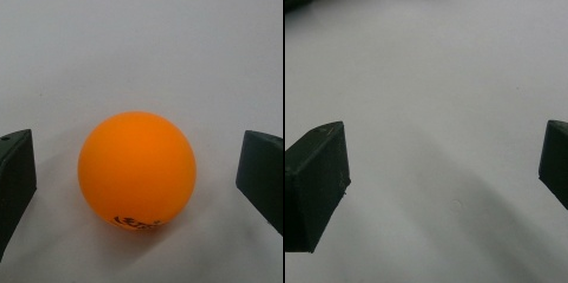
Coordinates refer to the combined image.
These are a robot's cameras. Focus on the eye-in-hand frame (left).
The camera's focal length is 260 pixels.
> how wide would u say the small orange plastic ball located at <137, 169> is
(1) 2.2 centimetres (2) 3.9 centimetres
2
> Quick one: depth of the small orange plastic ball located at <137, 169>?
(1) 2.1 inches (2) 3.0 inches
2
